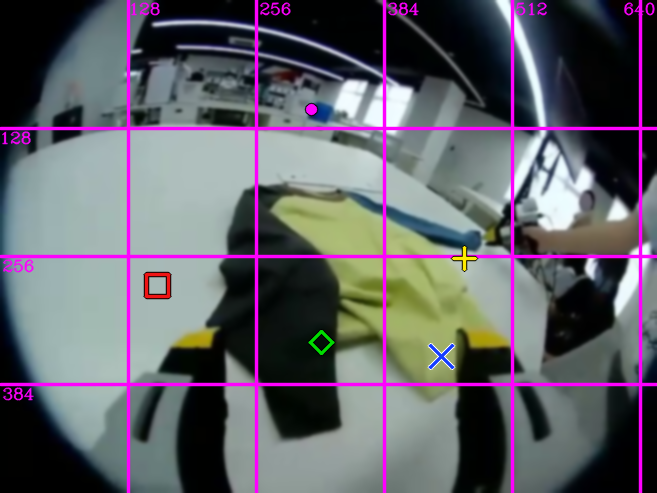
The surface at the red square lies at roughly one hundred forty-eight millimetres from the camera.
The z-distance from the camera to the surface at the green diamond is one hundred fifty-four millimetres.
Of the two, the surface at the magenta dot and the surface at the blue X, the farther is the surface at the magenta dot.
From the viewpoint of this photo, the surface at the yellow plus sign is four hundred thirty-one millimetres away.
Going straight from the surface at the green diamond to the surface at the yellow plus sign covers four hundred nine millimetres.
